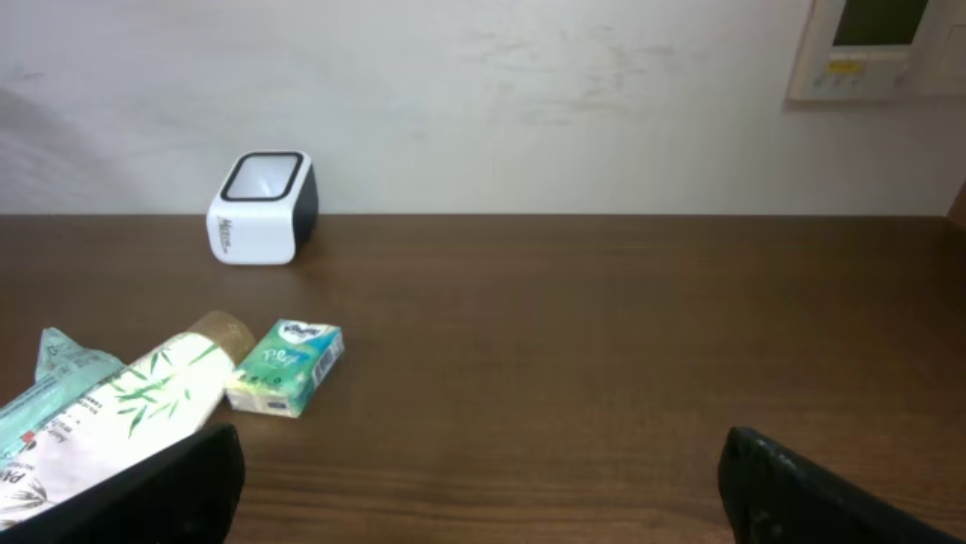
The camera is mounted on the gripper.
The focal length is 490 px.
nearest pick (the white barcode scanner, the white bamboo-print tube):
the white bamboo-print tube
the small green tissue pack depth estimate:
13.0 inches
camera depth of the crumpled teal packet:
11.2 inches
